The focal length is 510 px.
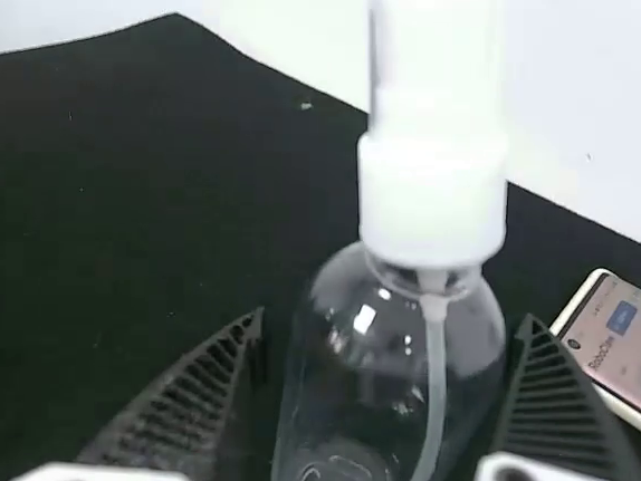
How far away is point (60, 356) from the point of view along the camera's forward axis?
0.181m

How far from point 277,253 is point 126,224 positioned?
7.1 cm

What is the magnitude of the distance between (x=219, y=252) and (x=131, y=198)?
0.058m

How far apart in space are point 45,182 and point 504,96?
0.880ft

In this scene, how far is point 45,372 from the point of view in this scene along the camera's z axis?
0.574ft

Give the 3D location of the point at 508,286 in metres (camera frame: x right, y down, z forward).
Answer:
(0.089, 0.022, 0.242)

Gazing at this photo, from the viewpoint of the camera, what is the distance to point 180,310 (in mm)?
202

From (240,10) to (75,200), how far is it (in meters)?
0.237

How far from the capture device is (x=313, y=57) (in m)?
0.386

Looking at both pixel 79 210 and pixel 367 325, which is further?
pixel 79 210

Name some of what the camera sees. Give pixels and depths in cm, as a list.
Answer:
- phone [623, 343]: 20.7 cm

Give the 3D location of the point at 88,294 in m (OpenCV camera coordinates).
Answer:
(-0.093, 0.021, 0.204)

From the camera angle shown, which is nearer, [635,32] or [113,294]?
[113,294]

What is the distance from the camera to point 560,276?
25.1cm

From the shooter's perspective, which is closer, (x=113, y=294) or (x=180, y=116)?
(x=113, y=294)

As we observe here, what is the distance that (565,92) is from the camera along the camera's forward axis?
30.1 centimetres

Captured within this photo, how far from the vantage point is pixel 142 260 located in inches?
8.71

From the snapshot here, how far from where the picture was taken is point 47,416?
16.2 cm
